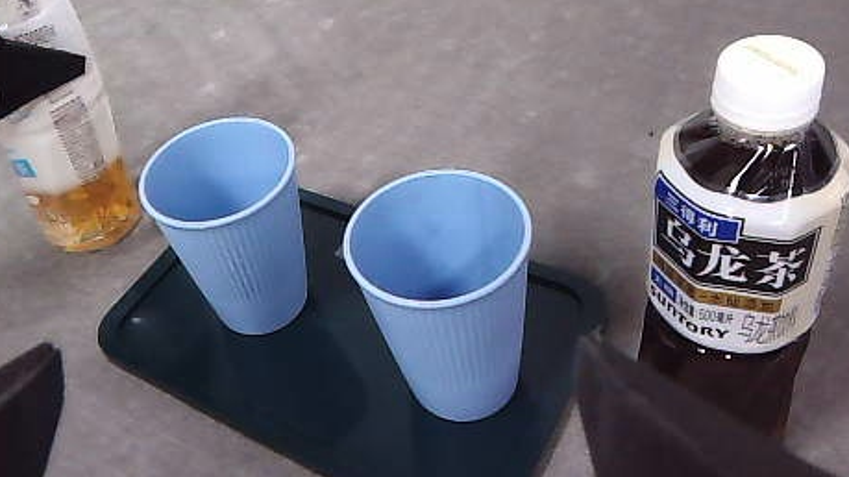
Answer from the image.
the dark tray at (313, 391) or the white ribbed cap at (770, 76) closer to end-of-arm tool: white ribbed cap
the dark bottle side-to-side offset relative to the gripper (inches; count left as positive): -5.4
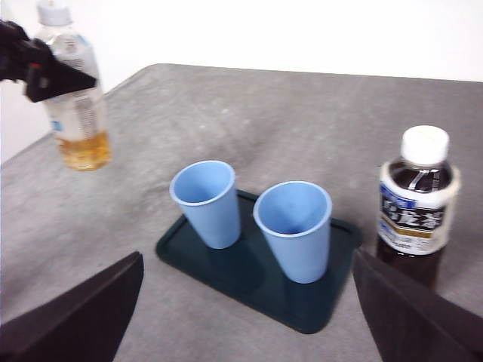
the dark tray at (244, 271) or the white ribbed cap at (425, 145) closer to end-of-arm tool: white ribbed cap
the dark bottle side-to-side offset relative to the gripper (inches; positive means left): -5.3
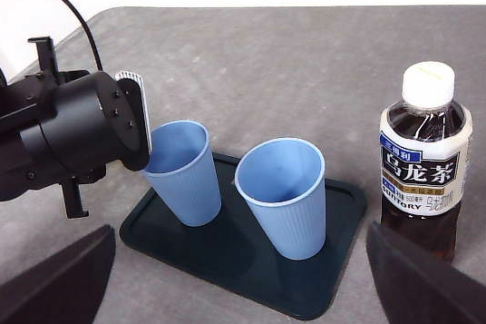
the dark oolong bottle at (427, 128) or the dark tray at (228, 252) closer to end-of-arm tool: dark oolong bottle
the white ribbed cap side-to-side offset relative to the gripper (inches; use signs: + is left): -4.7
